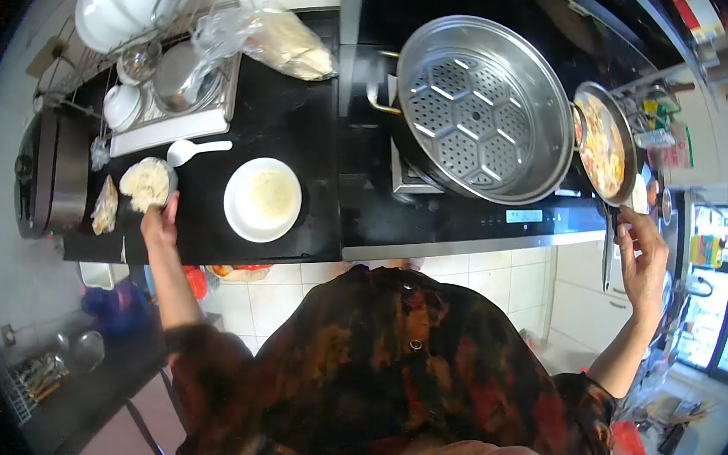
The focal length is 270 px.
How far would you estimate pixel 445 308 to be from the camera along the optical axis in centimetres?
29.5

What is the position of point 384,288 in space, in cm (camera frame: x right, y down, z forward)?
(2.6, 7.6, 33.0)

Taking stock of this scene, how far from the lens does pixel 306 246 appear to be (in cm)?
54.8

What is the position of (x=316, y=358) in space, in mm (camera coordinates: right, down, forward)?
(-48, 130, 240)

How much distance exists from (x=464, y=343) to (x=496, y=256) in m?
1.27

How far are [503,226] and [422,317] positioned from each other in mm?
395

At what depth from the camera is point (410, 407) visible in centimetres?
18.3

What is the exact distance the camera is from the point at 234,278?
107.1 centimetres

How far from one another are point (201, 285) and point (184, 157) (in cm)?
69.9

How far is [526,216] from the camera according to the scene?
1.862 ft

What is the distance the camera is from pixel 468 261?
52.43 inches

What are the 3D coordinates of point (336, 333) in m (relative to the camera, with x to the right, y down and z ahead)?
(-0.031, 0.113, 0.269)

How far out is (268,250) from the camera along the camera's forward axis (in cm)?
54.7

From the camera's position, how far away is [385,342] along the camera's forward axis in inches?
10.20

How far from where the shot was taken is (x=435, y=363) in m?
0.23
